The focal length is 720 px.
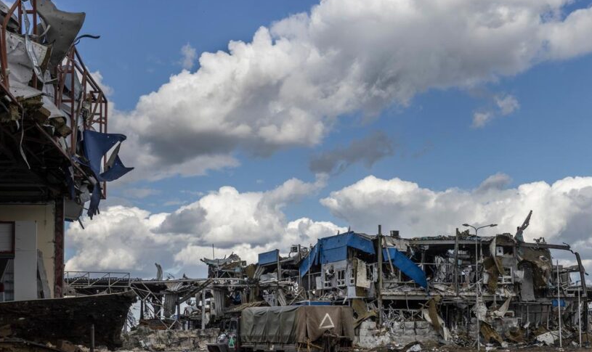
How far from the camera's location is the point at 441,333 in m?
46.3

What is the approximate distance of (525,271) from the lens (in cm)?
5094

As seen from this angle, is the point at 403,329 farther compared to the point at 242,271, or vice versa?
the point at 242,271

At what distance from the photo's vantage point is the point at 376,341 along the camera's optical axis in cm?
4601

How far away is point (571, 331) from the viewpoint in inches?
2002

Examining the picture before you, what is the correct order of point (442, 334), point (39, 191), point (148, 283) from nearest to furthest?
1. point (39, 191)
2. point (442, 334)
3. point (148, 283)

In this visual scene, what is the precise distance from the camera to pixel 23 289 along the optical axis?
2394 centimetres

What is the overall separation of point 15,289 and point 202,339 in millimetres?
22519

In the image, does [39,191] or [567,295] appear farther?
[567,295]

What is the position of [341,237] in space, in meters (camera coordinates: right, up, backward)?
(3.21, -4.34, -50.28)

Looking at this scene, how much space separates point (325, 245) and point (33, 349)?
34102 millimetres

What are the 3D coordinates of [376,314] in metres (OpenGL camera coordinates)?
(5.31, -9.13, -47.13)

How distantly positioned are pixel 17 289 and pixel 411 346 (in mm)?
26930

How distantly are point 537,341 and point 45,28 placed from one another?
3788cm

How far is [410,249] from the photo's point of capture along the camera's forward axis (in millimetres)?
49462

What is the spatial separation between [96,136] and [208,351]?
39.2ft

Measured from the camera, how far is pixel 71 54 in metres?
24.8

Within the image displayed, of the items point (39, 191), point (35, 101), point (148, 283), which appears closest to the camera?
point (35, 101)

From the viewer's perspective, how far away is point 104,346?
2433 cm

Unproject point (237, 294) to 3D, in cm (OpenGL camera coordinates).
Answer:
(-469, -944, -5713)

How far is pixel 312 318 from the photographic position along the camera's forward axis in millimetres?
26699

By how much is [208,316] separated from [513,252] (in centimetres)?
2343

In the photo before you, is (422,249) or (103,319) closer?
(103,319)
